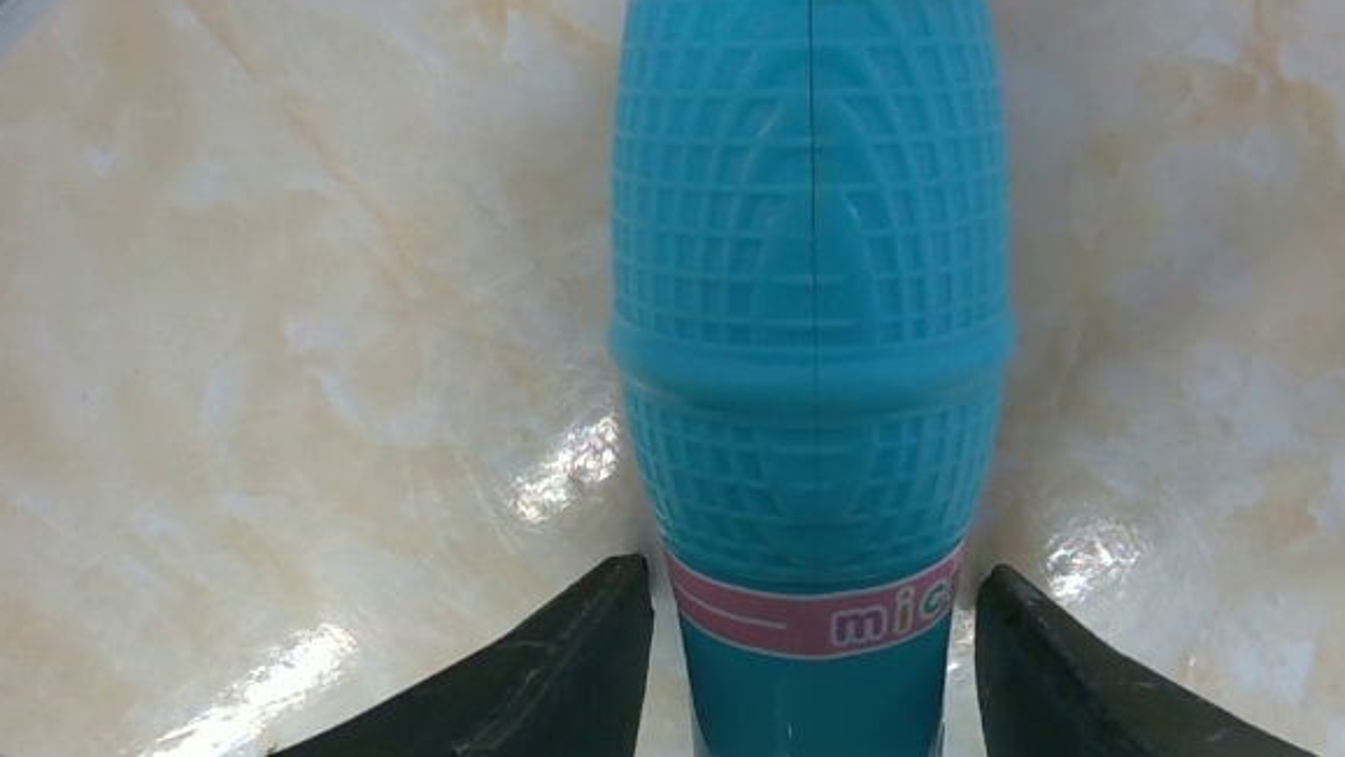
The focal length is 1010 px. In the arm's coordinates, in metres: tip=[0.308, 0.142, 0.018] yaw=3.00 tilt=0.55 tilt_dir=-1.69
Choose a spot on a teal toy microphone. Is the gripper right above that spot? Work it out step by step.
Teal toy microphone: at (810, 338)
Going straight down, the gripper lands at: (803, 591)
Error right in the image ≈ 0.002 m
Error up in the image ≈ 0.046 m
Image right, in the arm's axes = (cos(yaw), sin(yaw)) = (cos(3.00), sin(3.00)) = (-0.990, 0.141)
Image up, in the arm's axes = (-sin(yaw), cos(yaw)) = (-0.141, -0.990)
Move = error right * image right + error up * image up = 0.002 * (-0.990, 0.141) + 0.046 * (-0.141, -0.990) = (-0.008, -0.045) m
Target = tip + move = (0.308, 0.142) + (-0.008, -0.045) = (0.300, 0.097) m
Length of the move = sqrt((-0.008)^2 + (-0.045)^2) = 0.046 m
Lined up (within 0.02 m)? 0.046 >= 0.02, so no
